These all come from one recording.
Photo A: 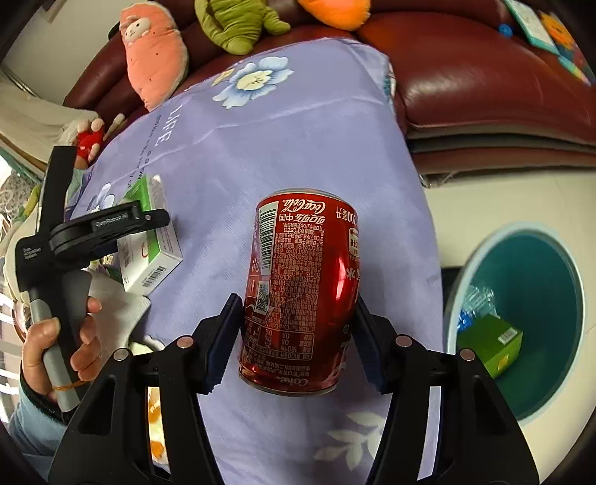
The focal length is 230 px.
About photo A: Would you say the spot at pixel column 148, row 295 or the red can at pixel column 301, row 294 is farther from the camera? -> the spot at pixel column 148, row 295
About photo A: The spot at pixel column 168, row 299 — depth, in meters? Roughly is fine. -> 0.20 metres
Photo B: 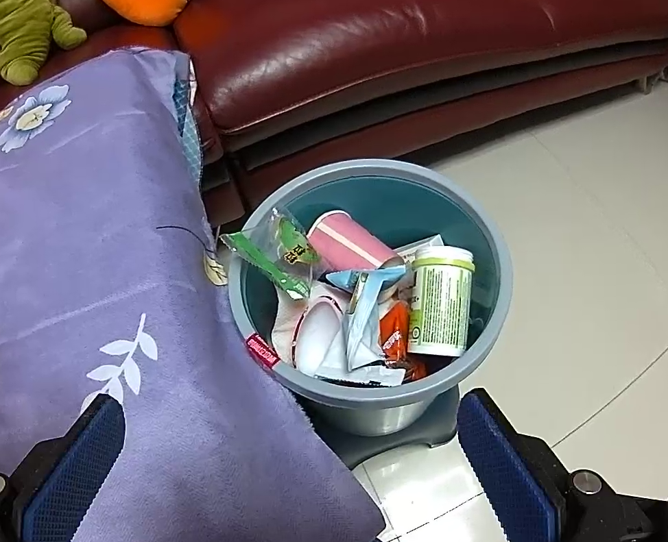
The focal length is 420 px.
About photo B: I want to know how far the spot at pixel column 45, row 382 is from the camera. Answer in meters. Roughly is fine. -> 0.23 metres
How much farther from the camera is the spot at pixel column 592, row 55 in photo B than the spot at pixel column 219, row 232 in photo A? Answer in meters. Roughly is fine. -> 0.62 metres
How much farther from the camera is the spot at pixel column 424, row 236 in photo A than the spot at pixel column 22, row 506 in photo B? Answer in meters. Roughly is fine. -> 0.09 metres
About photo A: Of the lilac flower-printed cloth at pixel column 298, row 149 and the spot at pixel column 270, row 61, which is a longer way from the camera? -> the spot at pixel column 270, row 61
